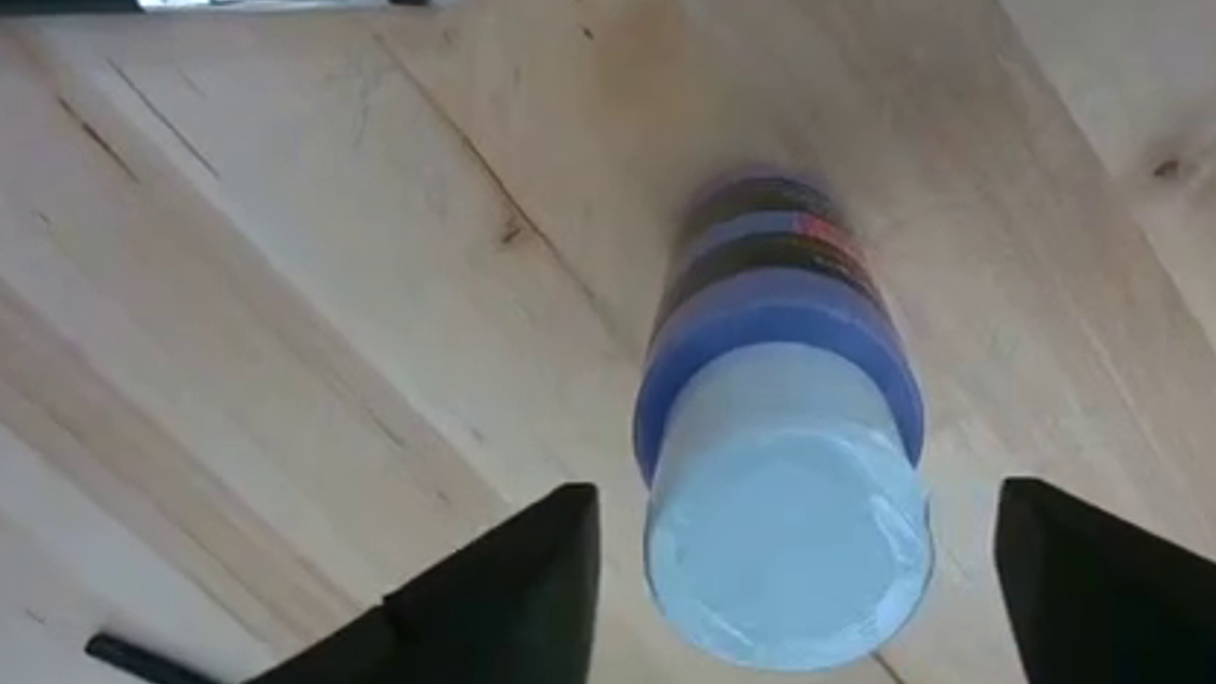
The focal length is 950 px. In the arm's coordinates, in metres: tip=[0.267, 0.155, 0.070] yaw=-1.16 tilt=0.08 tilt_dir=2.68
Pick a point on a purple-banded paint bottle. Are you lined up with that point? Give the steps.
Purple-banded paint bottle: pixel (781, 480)
Spot straight below the gripper: (823, 529)
Error right in the picture ~ -0.005 m
Error up in the picture ~ 0.016 m
Picture right, in the arm's axes = (cos(yaw), sin(yaw)) = (cos(-1.16), sin(-1.16)) = (0.399, -0.917)
Picture up, in the arm's axes = (-sin(yaw), cos(yaw)) = (0.917, 0.399)
Move = error right * picture right + error up * picture up = -0.005 * (0.399, -0.917) + 0.016 * (0.917, 0.399) = (0.013, 0.011) m
New position = tip + move = (0.267, 0.155) + (0.013, 0.011) = (0.280, 0.166) m
Length of the move = sqrt(0.013**2 + 0.011**2) = 0.017 m
Lined up (within 0.02 m)? 0.017 < 0.02, so yes
